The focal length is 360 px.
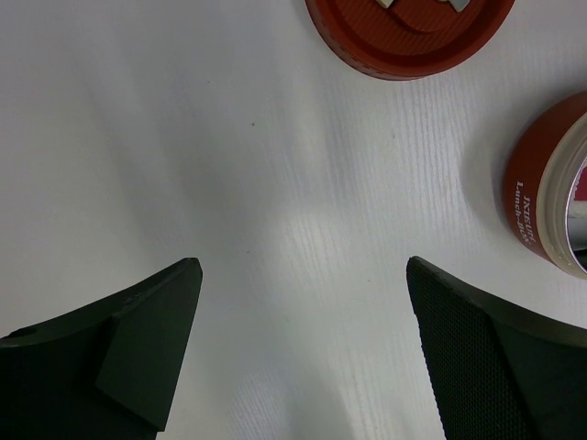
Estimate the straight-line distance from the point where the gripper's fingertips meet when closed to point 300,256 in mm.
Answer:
89

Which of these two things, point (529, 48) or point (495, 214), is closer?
point (529, 48)

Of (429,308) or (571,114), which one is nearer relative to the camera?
(429,308)

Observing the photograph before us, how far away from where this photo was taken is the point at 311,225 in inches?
9.15

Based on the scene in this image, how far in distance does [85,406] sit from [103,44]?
0.613 ft

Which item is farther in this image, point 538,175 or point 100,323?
point 538,175

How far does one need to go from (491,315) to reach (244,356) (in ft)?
0.68

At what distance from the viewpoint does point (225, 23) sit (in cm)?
19.3

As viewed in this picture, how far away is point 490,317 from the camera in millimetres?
84

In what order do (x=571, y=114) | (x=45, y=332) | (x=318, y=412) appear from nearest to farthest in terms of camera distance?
1. (x=45, y=332)
2. (x=571, y=114)
3. (x=318, y=412)

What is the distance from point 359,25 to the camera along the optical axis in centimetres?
18.8

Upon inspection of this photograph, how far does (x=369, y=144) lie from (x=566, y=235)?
0.390 ft

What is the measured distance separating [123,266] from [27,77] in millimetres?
118

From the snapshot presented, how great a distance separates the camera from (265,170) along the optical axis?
0.22 metres

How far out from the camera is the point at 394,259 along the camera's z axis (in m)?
0.25

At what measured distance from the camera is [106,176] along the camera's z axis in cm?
21.1

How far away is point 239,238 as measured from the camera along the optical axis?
9.06 inches

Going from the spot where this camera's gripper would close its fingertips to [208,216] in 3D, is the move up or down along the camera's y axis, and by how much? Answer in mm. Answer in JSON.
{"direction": "up", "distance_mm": 22}

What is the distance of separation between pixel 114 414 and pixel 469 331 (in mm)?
90

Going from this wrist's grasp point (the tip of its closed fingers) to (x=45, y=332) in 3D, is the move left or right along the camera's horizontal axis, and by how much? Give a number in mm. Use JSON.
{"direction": "left", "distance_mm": 53}

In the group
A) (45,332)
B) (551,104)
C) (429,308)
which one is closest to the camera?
(45,332)

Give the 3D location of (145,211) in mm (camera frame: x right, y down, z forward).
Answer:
(-94, -6, 219)

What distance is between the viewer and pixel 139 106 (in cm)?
20.1

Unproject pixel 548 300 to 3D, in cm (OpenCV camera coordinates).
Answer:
(19.1, 6.0, 26.9)

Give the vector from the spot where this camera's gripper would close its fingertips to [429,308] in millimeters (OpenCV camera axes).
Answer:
(44, 11, -27)

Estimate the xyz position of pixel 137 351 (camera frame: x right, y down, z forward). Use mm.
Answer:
(-43, 35, 95)
